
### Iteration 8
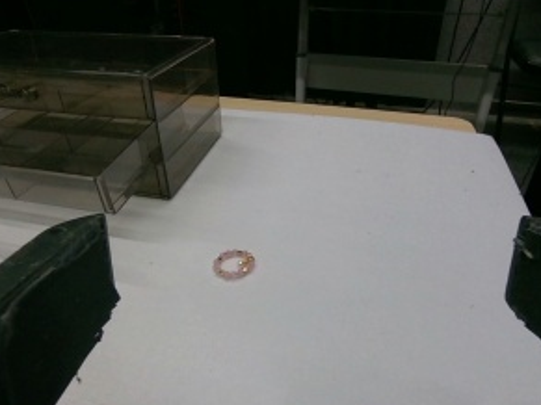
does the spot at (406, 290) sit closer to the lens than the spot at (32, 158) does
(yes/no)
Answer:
Yes

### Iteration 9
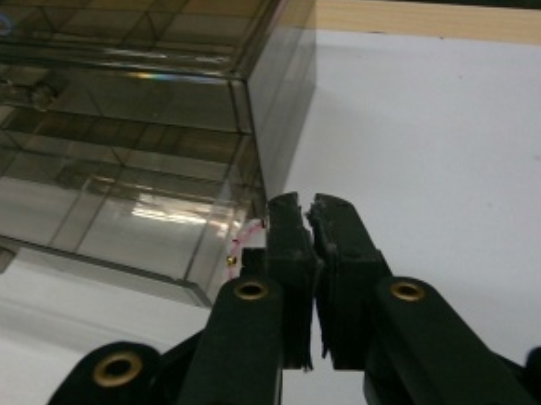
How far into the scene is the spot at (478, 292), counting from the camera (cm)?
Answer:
Roughly 20.2 centimeters
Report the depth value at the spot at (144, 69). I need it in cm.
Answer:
Roughly 16.6 centimeters
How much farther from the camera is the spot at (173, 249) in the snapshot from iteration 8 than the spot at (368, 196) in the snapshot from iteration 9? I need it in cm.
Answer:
4.4 centimeters

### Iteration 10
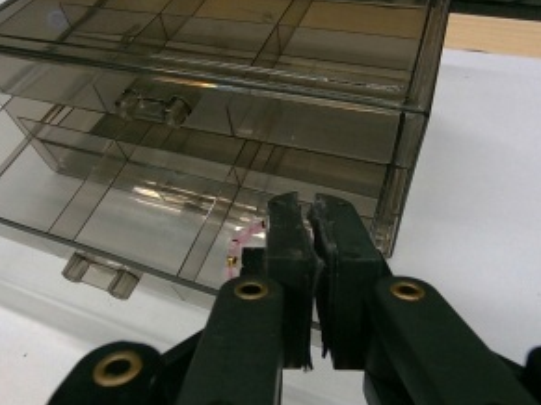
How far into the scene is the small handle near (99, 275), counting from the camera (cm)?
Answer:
Roughly 17.6 centimeters
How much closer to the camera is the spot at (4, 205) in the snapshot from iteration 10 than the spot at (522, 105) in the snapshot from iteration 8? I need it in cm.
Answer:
189.2 centimeters
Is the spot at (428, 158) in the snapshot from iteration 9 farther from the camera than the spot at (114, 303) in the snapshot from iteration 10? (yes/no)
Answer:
Yes
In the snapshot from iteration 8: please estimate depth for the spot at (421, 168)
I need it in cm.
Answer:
Roughly 38.0 centimeters
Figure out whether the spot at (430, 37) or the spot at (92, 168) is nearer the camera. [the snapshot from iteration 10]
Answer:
The spot at (430, 37)
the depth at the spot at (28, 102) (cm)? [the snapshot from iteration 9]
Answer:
Roughly 19.7 centimeters
